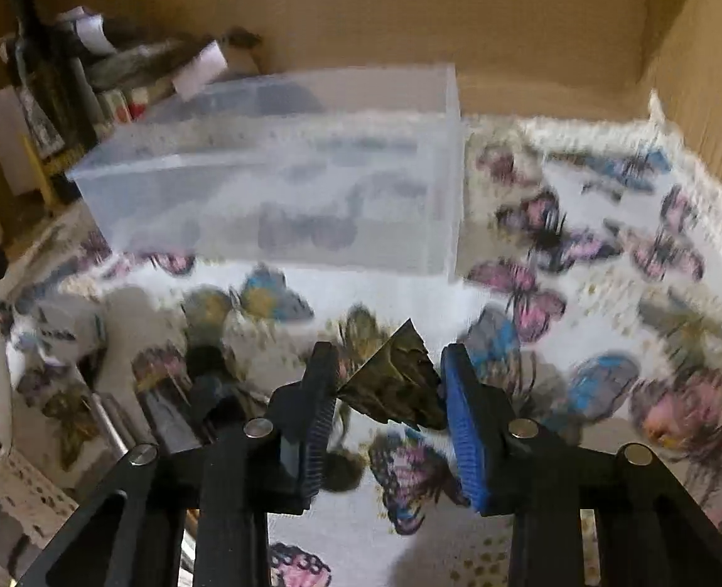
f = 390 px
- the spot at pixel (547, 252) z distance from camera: 21 centimeters
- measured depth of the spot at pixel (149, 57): 30 centimeters
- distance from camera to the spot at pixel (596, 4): 25 centimeters
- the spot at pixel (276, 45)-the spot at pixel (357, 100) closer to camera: the spot at pixel (357, 100)
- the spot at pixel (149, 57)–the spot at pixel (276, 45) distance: 15 centimeters
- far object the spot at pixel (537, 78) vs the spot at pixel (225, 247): the spot at pixel (537, 78)
